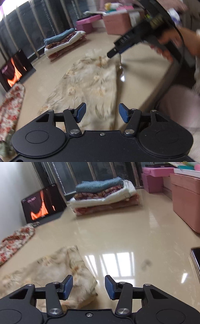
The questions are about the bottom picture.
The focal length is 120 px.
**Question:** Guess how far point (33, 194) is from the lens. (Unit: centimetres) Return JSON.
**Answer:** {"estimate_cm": 62}

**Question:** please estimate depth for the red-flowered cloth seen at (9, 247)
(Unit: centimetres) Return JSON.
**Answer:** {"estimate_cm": 41}

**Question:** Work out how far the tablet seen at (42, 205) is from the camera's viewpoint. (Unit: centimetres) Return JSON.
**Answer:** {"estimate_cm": 64}

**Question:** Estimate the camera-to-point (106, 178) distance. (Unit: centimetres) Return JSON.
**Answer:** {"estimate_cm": 66}

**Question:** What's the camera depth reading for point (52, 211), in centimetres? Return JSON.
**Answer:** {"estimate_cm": 65}

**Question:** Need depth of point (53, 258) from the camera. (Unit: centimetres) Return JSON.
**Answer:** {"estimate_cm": 22}

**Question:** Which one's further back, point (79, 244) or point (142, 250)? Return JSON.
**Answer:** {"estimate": "point (79, 244)"}

